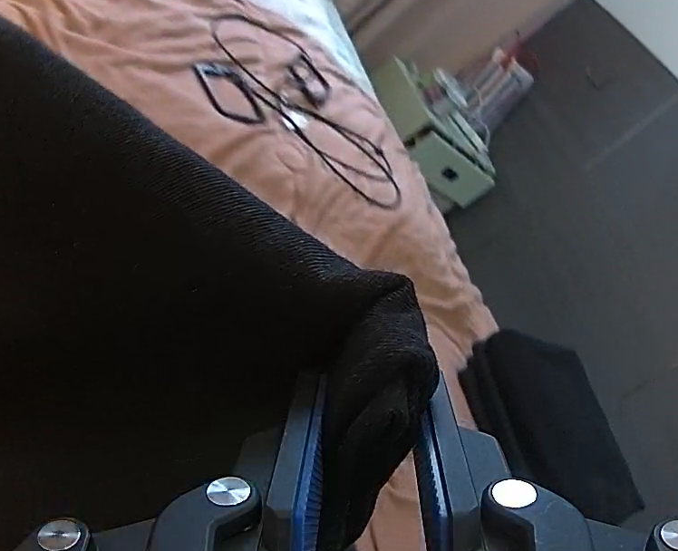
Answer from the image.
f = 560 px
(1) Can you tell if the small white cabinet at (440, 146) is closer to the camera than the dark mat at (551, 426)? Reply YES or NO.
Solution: NO
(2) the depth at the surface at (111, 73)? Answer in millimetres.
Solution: ~510 millimetres
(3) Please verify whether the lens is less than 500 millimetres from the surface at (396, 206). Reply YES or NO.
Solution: NO
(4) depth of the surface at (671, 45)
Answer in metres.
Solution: ~1.524 metres
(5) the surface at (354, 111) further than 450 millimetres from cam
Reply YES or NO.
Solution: YES
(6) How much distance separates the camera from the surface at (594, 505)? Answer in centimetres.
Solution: ~60.1 centimetres
